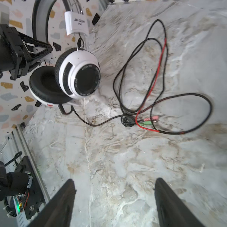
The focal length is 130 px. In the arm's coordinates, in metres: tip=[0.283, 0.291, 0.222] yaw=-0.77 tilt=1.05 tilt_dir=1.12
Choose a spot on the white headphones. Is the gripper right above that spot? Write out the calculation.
White headphones: pixel (77, 75)
Spot straight below the gripper: (162, 186)
Error right in the image ≈ -0.093 m
Error up in the image ≈ 0.169 m
Image right, in the arm's axes = (cos(yaw), sin(yaw)) = (cos(-0.77), sin(-0.77)) = (0.718, -0.696)
Image up, in the arm's axes = (-sin(yaw), cos(yaw)) = (0.696, 0.718)
Move = error right * image right + error up * image up = -0.093 * (0.718, -0.696) + 0.169 * (0.696, 0.718) = (0.051, 0.186) m
New position = tip + move = (0.283, 0.291) + (0.051, 0.186) = (0.334, 0.477) m
Distance to move = sqrt(0.051^2 + 0.186^2) = 0.193 m
Lined up (within 0.02 m)? 0.193 >= 0.02, so no
